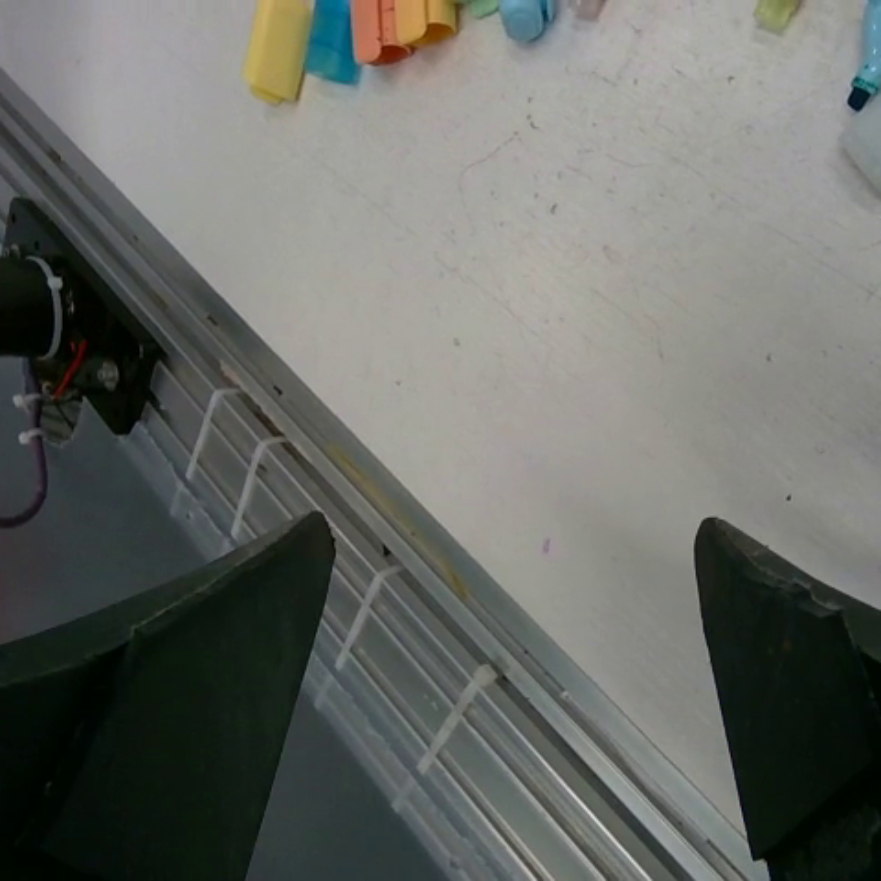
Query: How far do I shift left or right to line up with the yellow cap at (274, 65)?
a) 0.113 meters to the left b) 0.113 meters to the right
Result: a
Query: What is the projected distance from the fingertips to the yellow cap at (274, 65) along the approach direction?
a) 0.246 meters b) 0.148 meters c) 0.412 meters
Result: a
